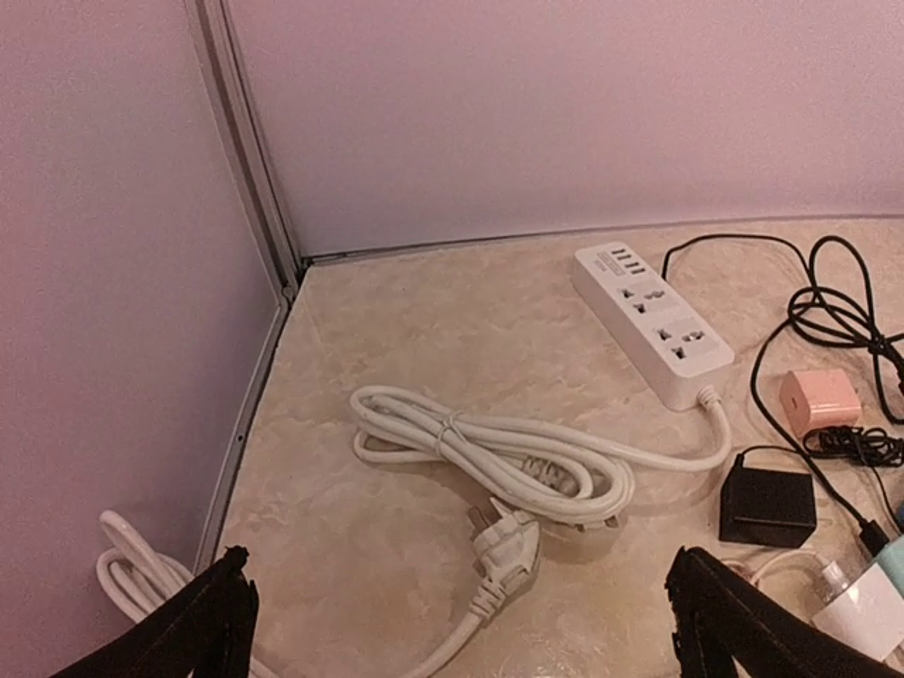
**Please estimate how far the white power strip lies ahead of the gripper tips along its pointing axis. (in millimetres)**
200

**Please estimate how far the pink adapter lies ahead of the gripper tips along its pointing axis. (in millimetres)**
141

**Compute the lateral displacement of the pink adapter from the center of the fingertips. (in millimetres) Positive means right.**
+224

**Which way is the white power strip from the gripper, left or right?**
right

